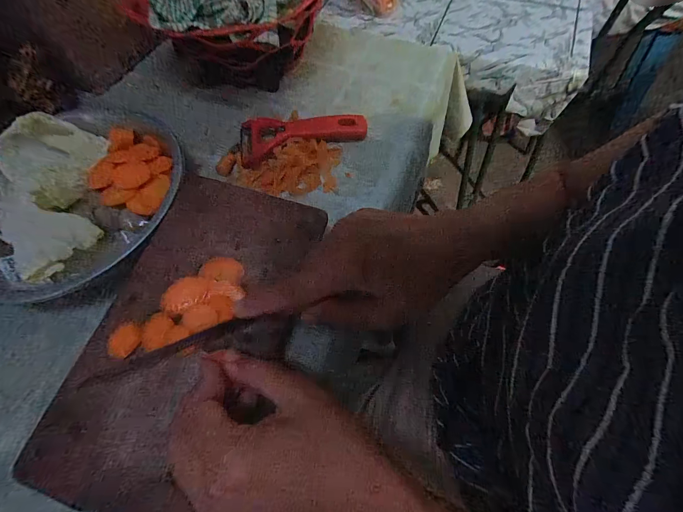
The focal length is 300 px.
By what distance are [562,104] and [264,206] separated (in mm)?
487

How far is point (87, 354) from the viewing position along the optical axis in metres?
0.223

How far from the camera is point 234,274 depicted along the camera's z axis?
0.782 feet

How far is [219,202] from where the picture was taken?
26.9cm

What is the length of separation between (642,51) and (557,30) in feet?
3.410

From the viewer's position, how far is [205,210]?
26.8cm

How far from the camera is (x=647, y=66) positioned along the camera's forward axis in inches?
45.45

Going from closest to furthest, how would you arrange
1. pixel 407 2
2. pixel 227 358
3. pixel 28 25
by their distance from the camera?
pixel 227 358 → pixel 28 25 → pixel 407 2

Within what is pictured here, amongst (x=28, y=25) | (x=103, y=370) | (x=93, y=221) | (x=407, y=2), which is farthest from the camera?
(x=407, y=2)

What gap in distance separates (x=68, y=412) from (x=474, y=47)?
0.620m

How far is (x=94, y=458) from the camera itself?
0.189m

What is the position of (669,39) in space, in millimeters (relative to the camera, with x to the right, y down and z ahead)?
(1120, -741, 1027)

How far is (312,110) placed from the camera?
0.374 metres

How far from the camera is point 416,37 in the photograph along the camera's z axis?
45.8cm

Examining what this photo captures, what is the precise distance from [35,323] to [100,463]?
16.4 centimetres

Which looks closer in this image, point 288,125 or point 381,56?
point 288,125

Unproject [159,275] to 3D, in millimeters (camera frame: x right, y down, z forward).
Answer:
(-148, 16, 244)

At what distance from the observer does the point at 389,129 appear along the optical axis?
14.29 inches

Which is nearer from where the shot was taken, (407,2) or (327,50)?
(327,50)

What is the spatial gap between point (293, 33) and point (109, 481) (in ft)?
1.459

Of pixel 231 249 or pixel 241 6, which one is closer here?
pixel 231 249

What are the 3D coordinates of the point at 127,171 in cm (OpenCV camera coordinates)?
(-21.8, -8.7, 30.6)

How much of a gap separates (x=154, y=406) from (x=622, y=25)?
1.428 m
